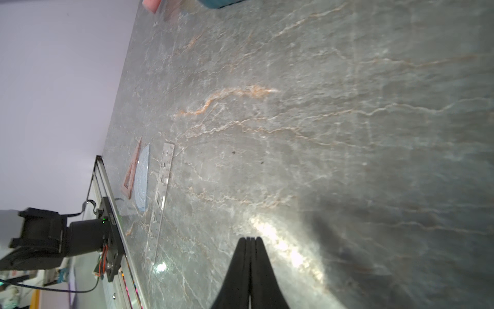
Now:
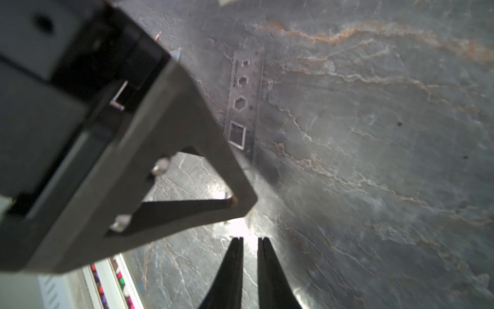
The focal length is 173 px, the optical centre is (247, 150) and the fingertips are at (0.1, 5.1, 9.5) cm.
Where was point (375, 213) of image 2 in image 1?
[232, 218]
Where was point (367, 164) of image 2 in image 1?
[224, 185]
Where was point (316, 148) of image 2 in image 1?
[204, 184]
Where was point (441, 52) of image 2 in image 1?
[243, 98]
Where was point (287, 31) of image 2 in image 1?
[185, 113]
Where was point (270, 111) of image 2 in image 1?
[185, 167]
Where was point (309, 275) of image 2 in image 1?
[211, 273]
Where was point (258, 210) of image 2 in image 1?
[187, 236]
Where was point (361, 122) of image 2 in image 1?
[219, 158]
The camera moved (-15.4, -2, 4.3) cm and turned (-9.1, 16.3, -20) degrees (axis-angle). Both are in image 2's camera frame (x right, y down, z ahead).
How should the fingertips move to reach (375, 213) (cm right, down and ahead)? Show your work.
In image 1: (232, 218)
Lens distortion: small
Corrected for the turn = (232, 218) rotated by (9.1, -16.3, 20) degrees = (163, 174)
Shift in x = 163 - 375 = -212 px
Pixels from centre = 163 - 247 = -84 px
Depth = (focal length · move right - pixels from centre · move ahead) / shift = (173 · (-15.4) - (-84) · 4.3) / (-212) = (-2664.2 - (-361.2)) / (-212) = -2303 / (-212) = 10.9 cm
Right of the camera ≈ 8.1 cm
Down from the camera ≈ 3.7 cm
Offset = (right, down, depth) - fingertips = (8.1, 3.7, 10.9) - (0.1, 5.1, 9.5) = (8.0, -1.4, 1.4) cm
Between the fingers? no
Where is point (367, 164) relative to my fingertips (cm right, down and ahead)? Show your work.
In image 1: (224, 185)
Lens distortion: small
Corrected for the turn = (224, 185) rotated by (9.1, -16.3, 20) degrees = (165, 140)
Shift in x = 165 - 367 = -202 px
Pixels from centre = 165 - 247 = -82 px
Depth = (focal length · move right - pixels from centre · move ahead) / shift = (173 · (-15.4) - (-82) · 4.3) / (-202) = (-2664.2 - (-352.6)) / (-202) = -2311.6 / (-202) = 11.4 cm
Right of the camera = (x - centre x) · depth / focal length = (367 - 247) · 11.4 / 173 = 7.9 cm
Down from the camera = (y - centre y) · depth / focal length = (164 - 150) · 11.4 / 173 = 0.9 cm
Offset = (right, down, depth) - fingertips = (7.9, 0.9, 11.4) - (0.1, 5.1, 9.5) = (7.8, -4.2, 1.9) cm
Between the fingers? no
